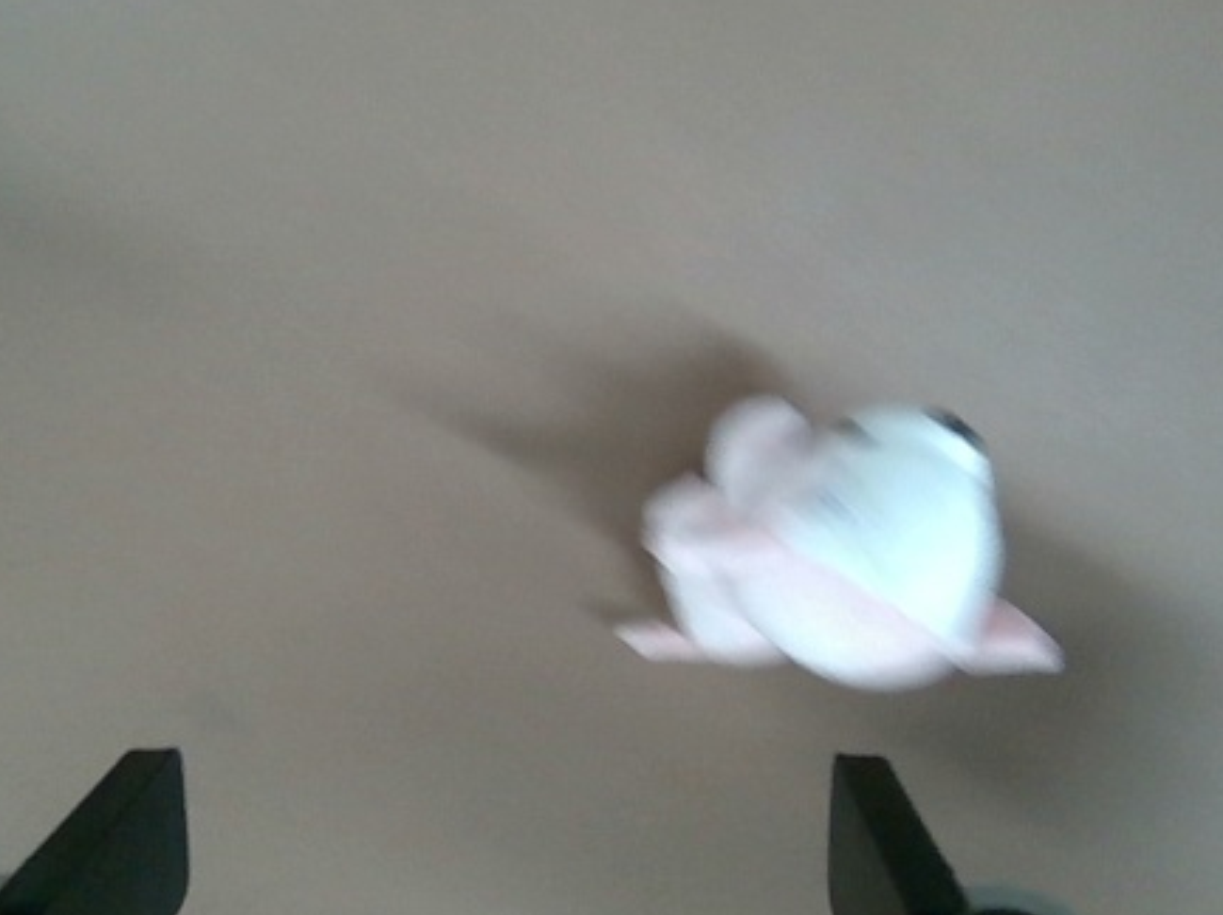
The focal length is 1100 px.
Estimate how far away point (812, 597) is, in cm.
40.6
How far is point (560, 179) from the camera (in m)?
0.51
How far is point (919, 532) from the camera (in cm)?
40.7
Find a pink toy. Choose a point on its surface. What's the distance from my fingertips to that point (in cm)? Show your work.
Where the fingertips would meet: at (507, 818), depth ≈ 16.4 cm
Pink toy: at (834, 549), depth ≈ 40.1 cm
Ahead = object depth - fingertip depth = 40.1 - 16.4 = 23.7 cm
Right of the fingertips ≈ 10.5 cm
Down from the fingertips ≈ -0.9 cm
Straight-line distance = √(ahead² + right² + down²) = √(23.7² + 10.5² + (-0.9)²) = 25.9 cm
